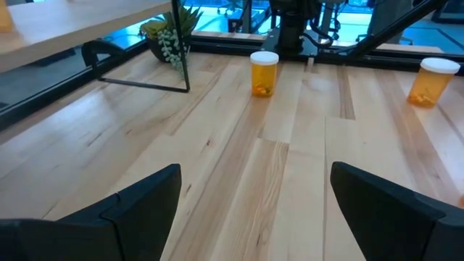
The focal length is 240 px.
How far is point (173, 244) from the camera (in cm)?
20.3
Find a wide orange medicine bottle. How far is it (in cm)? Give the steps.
Pixel: (263, 58)
Opposite edges: (264, 51), (264, 96)
Span in pixels = 96 − 51 = 45 px
Actual span ≈ 7.5 cm
Distance = focal length × actual span / span in pixels = 240 × 7.5 / 45 = 40.0 cm
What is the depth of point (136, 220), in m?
0.07
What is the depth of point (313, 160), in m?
0.28
